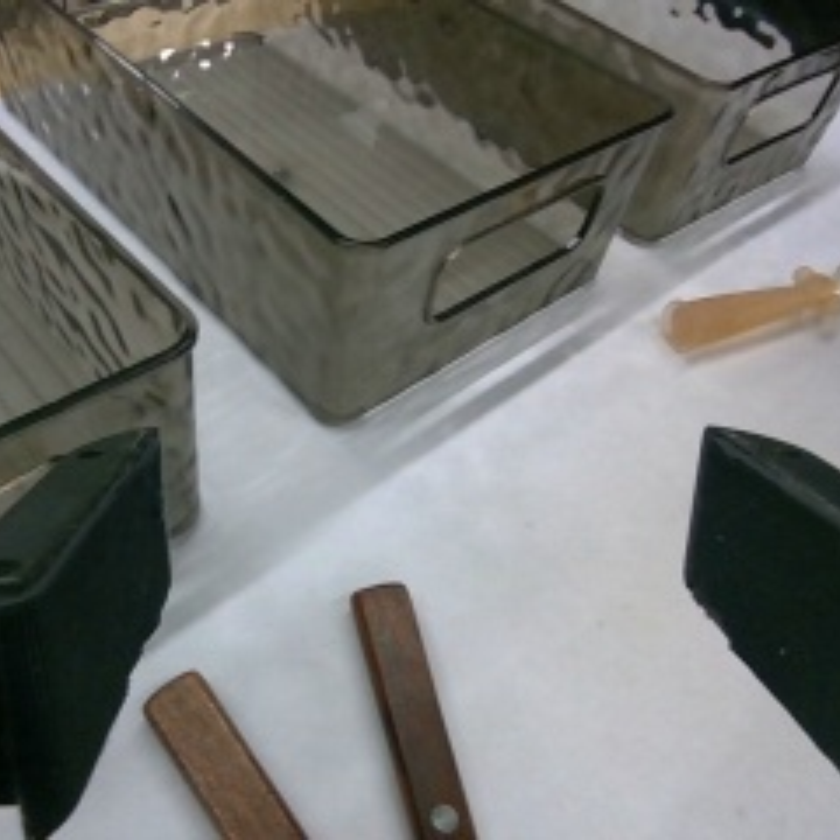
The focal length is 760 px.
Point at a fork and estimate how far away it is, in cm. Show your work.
Location: (215, 771)
Edges: (190, 789), (249, 752)
Size in the image = √((249 − 190)² + (789 − 752)²) = 70 px
Actual size ≈ 1.5 cm
Depth = focal length × actual size / size in the image = 760 × 1.5 / 70 = 16.3 cm
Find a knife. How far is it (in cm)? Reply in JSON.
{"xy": [411, 698], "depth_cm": 18.9}
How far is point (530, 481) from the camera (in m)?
0.249
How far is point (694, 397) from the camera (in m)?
0.284
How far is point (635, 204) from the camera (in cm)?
33.4
